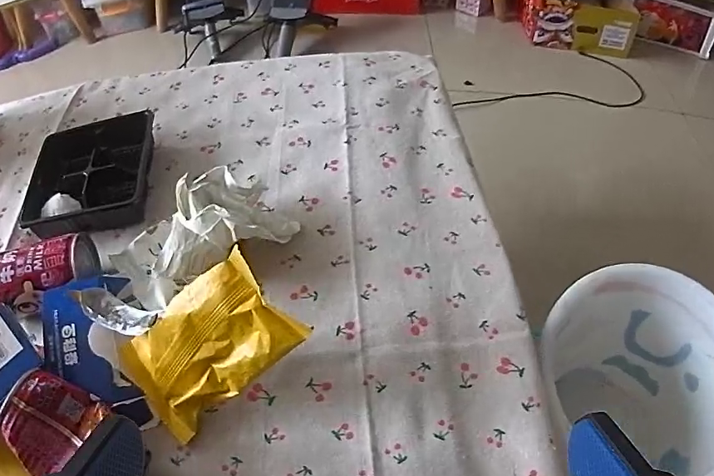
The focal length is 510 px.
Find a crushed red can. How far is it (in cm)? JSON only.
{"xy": [46, 417], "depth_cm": 24.1}
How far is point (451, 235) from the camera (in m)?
0.376
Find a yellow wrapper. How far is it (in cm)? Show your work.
Position in the image: (218, 335)
Opposite edges: (171, 301), (246, 387)
Size in the image = sqrt((246 - 171)^2 + (387 - 301)^2) = 114 px
True size ≈ 6.0 cm
Distance from the camera = focal length * true size / size in the image = 510 * 6.0 / 114 = 26.8 cm
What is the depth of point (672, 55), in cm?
113.7
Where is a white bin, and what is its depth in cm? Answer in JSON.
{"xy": [642, 346], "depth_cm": 42.7}
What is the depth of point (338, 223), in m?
0.376
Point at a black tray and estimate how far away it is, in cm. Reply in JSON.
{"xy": [97, 163], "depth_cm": 40.1}
